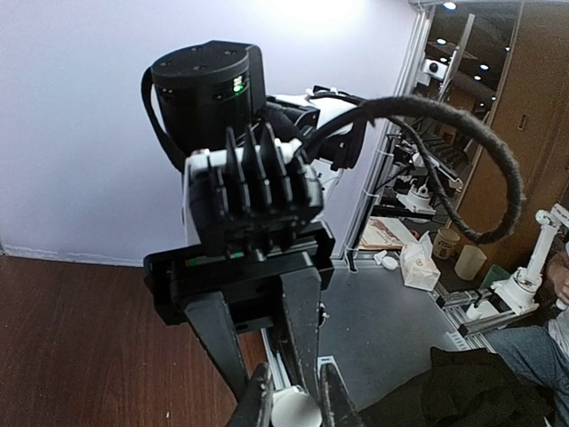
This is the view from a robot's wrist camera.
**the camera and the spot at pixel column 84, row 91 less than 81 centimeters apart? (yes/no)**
yes

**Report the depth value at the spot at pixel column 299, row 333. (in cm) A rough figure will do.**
13 centimeters

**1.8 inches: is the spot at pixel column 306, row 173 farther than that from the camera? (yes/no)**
yes

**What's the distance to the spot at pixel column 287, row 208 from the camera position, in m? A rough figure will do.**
0.08 meters

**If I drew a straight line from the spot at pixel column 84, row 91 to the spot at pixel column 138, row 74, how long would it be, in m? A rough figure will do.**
0.12 meters

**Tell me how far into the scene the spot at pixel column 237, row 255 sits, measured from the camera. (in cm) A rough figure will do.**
14 centimeters

